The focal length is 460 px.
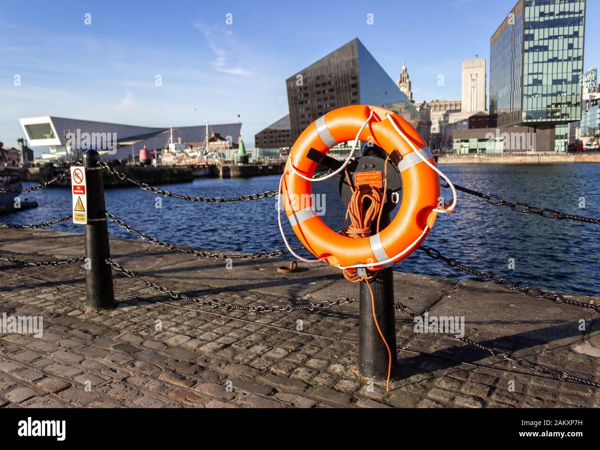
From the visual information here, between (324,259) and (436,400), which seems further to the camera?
(324,259)

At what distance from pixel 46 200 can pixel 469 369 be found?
139 ft

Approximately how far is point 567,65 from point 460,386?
90.5 metres

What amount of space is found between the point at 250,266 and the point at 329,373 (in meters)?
3.48

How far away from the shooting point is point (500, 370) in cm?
324

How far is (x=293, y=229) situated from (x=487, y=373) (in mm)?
1712

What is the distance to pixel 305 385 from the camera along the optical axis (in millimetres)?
3125

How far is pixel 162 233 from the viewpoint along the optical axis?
2011 centimetres

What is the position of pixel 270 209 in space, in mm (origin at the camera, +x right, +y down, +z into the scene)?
(-1775, -917, 27454)

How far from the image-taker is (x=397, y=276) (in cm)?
575

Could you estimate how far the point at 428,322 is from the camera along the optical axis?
4101 mm

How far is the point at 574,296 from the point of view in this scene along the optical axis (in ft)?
15.6

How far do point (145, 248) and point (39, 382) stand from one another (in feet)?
16.6

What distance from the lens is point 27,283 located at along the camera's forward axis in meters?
6.01

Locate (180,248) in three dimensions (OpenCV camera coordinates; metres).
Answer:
(-1.31, 0.26, 5.04)

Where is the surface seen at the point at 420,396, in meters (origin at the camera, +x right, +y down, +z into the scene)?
(0.77, 1.10, 2.93)

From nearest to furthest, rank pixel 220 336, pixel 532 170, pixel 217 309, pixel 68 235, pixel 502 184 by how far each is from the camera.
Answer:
1. pixel 220 336
2. pixel 217 309
3. pixel 68 235
4. pixel 502 184
5. pixel 532 170

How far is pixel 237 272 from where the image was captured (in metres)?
6.29

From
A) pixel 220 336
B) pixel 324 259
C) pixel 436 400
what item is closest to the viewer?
pixel 436 400

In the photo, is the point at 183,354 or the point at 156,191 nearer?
the point at 183,354

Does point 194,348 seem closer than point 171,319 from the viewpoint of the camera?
Yes

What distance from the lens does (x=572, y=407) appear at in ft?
8.96

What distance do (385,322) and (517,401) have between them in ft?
3.01
